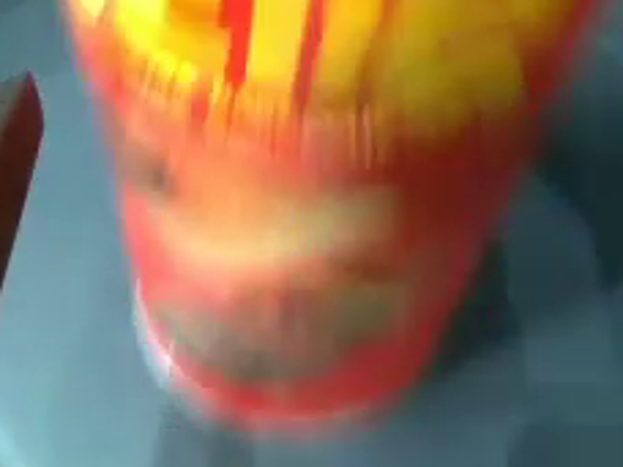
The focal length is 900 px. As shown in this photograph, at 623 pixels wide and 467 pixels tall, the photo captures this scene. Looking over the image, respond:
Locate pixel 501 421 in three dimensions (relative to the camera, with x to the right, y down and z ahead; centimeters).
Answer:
(4.3, 4.2, 20.5)

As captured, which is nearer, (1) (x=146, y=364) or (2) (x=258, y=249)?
(2) (x=258, y=249)

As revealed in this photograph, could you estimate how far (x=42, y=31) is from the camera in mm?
236

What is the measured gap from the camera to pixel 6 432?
0.655 ft

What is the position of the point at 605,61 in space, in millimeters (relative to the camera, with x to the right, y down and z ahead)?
(82, -48, 244)

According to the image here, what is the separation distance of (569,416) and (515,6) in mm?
140

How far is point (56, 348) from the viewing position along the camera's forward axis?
0.206 m

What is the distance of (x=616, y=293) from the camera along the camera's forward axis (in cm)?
21.4

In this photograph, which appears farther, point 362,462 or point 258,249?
point 362,462

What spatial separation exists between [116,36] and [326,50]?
0.025 meters

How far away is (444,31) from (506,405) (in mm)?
138

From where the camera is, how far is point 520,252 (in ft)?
0.717

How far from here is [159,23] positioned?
0.091 m

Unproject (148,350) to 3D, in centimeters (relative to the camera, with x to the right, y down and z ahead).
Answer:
(-3.7, 2.6, 20.8)

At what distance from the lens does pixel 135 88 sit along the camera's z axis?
10.3 cm

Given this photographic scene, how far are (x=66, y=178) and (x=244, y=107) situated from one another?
0.134 m

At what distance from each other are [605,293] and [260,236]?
121 mm

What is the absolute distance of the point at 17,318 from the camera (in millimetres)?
208

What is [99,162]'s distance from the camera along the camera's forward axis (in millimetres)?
223

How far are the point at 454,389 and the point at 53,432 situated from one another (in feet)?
0.293

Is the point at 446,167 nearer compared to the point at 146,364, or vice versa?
the point at 446,167
